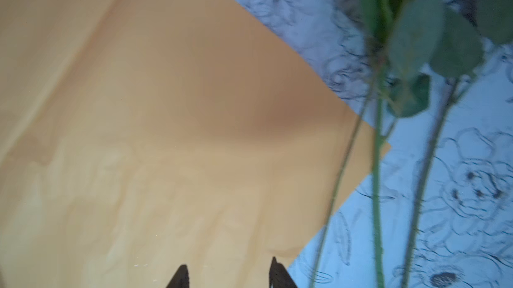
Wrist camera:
Input: If this photo were rotated 90 degrees counterclockwise, would the thin green stem at 378,143 end up nearer the top or bottom?
Output: top
Input: Is nudging the thin green stem at 378,143 to the right in the camera frame the way to close the gap between it and the gripper?
Output: no
